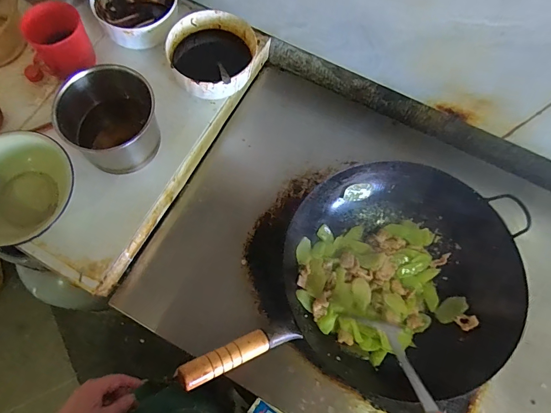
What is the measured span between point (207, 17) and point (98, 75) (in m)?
0.26

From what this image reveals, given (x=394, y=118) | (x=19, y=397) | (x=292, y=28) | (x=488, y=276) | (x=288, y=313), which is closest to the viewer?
(x=288, y=313)

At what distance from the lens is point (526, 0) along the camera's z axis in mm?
512

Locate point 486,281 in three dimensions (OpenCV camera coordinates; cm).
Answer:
(34.9, 12.9, 63.5)

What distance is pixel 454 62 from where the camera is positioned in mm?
626

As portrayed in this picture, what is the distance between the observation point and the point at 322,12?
0.66 metres

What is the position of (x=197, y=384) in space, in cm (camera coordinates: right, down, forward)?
(-10.4, 23.7, 44.6)

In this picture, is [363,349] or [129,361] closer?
[363,349]

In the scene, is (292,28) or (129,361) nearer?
(292,28)

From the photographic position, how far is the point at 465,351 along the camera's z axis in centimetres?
60.3

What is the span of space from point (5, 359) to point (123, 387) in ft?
4.22

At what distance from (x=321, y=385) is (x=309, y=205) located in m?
0.32

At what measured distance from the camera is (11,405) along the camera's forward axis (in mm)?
1252

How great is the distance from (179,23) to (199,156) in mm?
257

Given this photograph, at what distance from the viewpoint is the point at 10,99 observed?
2.103 feet

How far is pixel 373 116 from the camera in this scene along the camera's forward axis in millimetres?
861

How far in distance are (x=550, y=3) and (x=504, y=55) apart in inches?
3.43

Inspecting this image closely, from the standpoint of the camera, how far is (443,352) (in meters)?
0.62

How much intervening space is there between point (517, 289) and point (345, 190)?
0.31 meters

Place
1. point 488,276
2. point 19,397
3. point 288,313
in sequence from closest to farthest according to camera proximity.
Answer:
1. point 288,313
2. point 488,276
3. point 19,397

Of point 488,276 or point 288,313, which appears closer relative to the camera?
point 288,313

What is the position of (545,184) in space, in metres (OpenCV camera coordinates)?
(0.550, -0.042, 0.800)

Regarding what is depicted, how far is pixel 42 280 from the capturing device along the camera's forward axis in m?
0.84
